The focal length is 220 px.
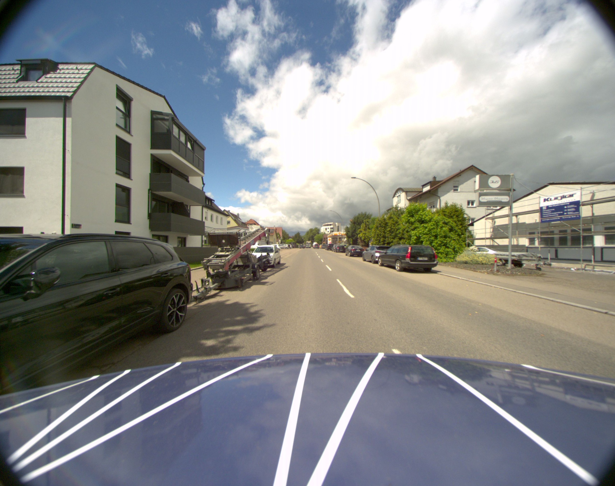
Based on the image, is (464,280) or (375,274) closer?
(464,280)

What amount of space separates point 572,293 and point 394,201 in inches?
1593

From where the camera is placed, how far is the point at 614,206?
13459mm

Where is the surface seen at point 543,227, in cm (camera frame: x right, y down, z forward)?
(1901, -143, 1749)

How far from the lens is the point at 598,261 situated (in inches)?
557

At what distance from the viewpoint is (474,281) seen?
9.36 meters

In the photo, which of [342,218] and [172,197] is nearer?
[172,197]

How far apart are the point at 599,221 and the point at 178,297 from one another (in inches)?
940

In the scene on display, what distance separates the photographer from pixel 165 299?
3.73 metres

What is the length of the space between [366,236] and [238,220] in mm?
48298

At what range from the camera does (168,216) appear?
15077mm

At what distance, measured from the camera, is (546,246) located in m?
17.3

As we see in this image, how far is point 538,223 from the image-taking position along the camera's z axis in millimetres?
17900

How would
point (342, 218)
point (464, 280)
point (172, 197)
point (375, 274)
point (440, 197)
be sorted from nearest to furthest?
point (464, 280), point (375, 274), point (172, 197), point (440, 197), point (342, 218)

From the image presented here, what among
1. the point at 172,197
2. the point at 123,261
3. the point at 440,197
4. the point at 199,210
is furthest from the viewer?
the point at 440,197

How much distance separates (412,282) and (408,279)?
704 mm

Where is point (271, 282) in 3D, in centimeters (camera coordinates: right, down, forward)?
(-163, 163, 955)

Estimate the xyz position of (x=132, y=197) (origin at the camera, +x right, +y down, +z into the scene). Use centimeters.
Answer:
(-1118, -306, 1372)

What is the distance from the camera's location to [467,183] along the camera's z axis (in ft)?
110

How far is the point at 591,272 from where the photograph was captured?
13766 millimetres

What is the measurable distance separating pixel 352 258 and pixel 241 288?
1764cm

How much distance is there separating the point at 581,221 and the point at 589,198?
1.56m

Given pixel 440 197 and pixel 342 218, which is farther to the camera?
pixel 342 218
